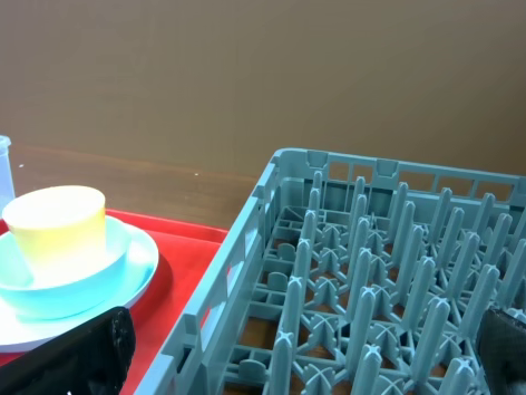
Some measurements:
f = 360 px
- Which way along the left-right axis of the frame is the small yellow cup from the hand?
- left
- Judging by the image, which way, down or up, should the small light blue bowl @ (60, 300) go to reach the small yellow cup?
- up
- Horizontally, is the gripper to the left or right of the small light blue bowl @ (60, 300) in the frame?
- right
